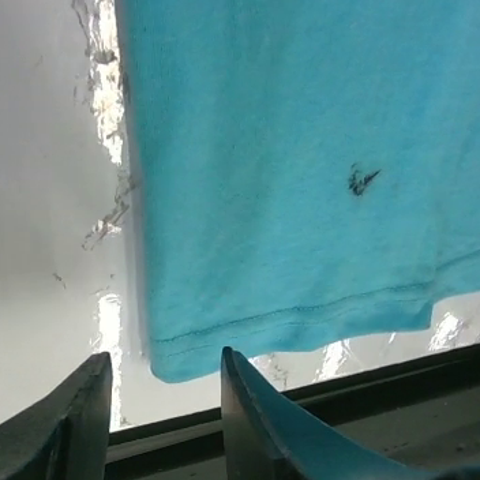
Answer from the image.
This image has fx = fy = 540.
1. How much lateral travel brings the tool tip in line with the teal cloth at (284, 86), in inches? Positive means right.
1.4
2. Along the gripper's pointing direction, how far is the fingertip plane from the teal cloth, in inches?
2.4
